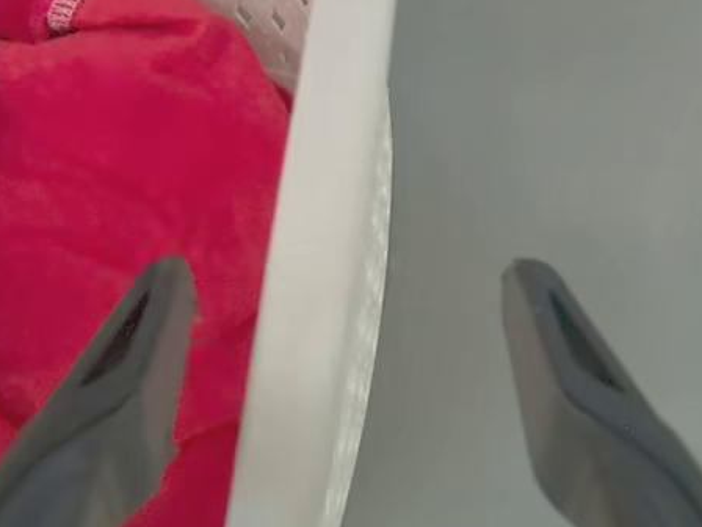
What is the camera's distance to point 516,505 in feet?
0.828

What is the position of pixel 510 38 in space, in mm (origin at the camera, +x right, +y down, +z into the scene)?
(60, -85, 288)

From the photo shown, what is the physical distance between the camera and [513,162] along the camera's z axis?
27.8 cm

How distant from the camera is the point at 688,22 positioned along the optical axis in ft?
0.916

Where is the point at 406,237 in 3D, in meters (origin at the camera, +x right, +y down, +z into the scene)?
(0.019, -0.010, 0.278)

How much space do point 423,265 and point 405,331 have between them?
0.024 metres

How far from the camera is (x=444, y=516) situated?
25.6 cm

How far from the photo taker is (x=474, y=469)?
25.7 centimetres

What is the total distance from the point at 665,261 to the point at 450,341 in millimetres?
77

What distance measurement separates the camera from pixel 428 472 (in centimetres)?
25.9

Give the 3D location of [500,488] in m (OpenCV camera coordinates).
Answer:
(0.048, 0.072, 0.254)

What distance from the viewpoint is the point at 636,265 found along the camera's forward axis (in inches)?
10.38

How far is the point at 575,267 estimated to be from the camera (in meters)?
0.267

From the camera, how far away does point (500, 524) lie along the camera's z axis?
0.829 ft
